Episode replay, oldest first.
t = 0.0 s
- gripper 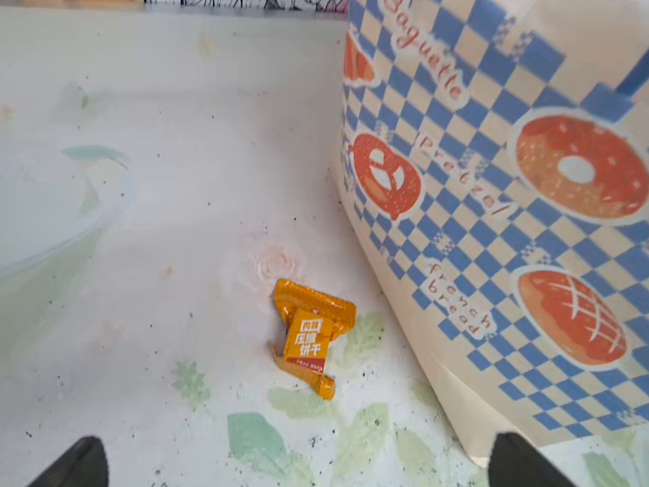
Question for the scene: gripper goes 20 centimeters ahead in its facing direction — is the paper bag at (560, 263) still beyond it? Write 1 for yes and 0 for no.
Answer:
0
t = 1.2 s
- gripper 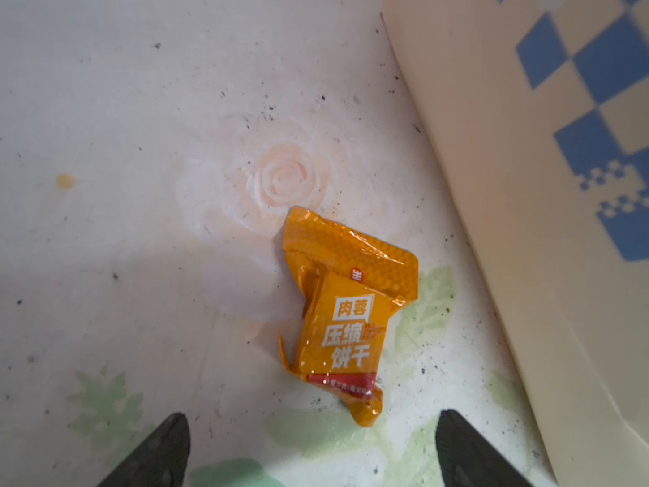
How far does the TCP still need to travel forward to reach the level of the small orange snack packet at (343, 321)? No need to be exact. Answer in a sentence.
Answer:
Measured along the approach axis, the fingertips are short of the small orange snack packet at (343, 321) by 3 centimeters.
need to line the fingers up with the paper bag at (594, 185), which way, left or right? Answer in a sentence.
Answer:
Relative to the gripper, the paper bag at (594, 185) is on the right.
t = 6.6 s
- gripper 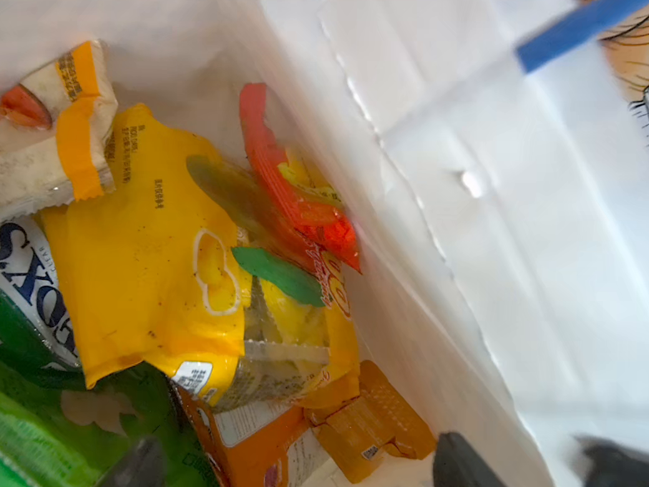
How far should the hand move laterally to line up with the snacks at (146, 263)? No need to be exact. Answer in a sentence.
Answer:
The lateral offset of the snacks at (146, 263) from the gripper fingertips is 6 centimeters to the left.
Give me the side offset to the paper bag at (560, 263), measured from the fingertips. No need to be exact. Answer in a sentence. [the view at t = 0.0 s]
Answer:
Seen from the wrist camera, the paper bag at (560, 263) is offset from the fingertips by 12 centimeters to the right.
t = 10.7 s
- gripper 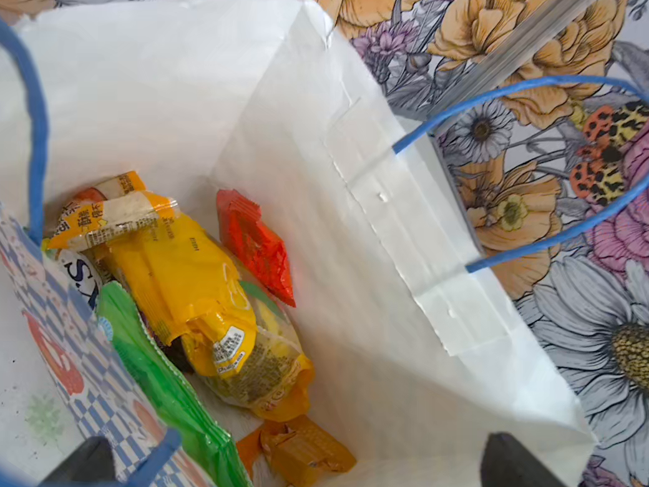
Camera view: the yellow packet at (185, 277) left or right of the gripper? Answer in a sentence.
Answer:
Compared with the jaws, the yellow packet at (185, 277) is off to the left.
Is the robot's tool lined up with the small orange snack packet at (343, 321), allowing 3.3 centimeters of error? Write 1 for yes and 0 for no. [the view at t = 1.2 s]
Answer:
1
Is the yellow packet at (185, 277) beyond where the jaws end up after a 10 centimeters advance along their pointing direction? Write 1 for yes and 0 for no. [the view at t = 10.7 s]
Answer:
1
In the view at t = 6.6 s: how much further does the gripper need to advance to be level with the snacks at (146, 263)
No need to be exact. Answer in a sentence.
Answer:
The axial distance from the jaws to the snacks at (146, 263) is 8 centimeters.
